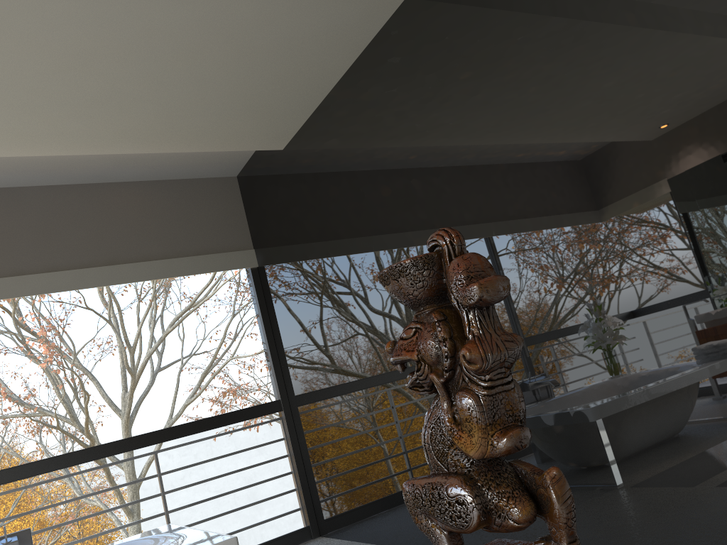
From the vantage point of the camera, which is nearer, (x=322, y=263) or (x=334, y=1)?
(x=334, y=1)

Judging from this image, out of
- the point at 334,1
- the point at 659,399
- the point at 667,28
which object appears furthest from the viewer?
the point at 334,1

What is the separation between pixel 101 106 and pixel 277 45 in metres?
1.02

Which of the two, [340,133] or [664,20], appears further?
[340,133]

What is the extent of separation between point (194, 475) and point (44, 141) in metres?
3.82

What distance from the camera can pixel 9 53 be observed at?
2.80m

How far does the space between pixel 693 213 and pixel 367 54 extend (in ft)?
6.78

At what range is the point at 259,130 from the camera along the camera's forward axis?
4169 mm

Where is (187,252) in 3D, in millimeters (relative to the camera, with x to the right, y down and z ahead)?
(-1396, -105, 4983)

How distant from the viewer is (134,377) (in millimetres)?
15730

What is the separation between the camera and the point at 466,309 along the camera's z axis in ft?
1.78

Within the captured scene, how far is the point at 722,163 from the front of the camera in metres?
1.95

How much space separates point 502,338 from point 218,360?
60.1 feet

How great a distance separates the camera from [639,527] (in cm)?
237

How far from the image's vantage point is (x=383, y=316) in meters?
3.69

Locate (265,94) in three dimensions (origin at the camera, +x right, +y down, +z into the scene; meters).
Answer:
(-0.58, -1.02, 3.73)

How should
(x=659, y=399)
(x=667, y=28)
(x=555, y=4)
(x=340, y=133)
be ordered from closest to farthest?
(x=667, y=28) < (x=659, y=399) < (x=555, y=4) < (x=340, y=133)

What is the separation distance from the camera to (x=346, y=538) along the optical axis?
445 cm

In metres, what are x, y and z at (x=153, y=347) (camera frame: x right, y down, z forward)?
(-5.82, 2.25, 17.45)

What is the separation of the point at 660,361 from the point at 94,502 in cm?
1800

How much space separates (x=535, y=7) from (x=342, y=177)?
1.70 m

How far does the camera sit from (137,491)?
15705mm

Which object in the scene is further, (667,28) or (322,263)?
(322,263)
